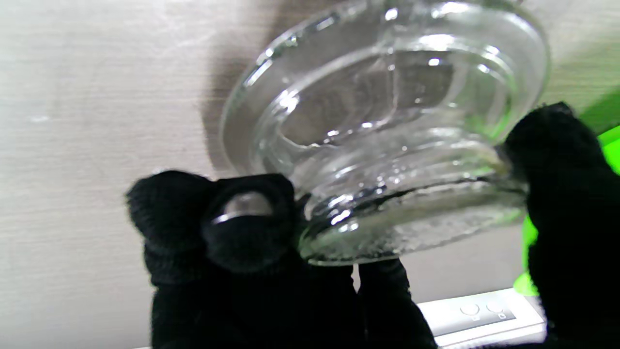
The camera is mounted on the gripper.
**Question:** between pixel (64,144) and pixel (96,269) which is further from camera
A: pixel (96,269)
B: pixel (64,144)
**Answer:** A

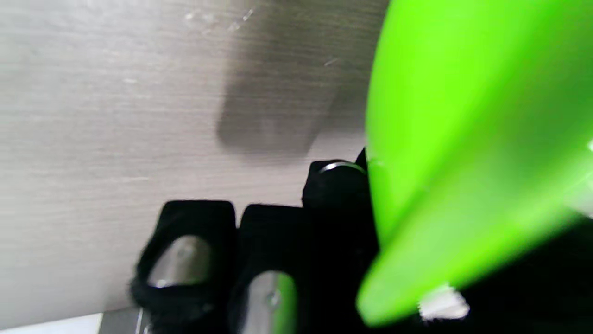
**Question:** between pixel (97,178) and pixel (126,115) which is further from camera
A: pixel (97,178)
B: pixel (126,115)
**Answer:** A

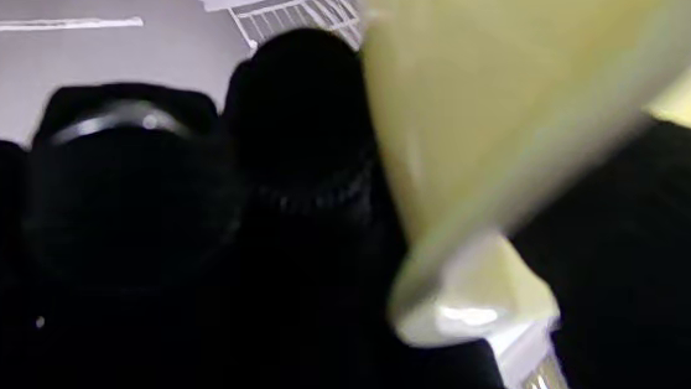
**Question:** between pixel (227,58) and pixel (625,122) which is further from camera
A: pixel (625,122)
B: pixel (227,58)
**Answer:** B

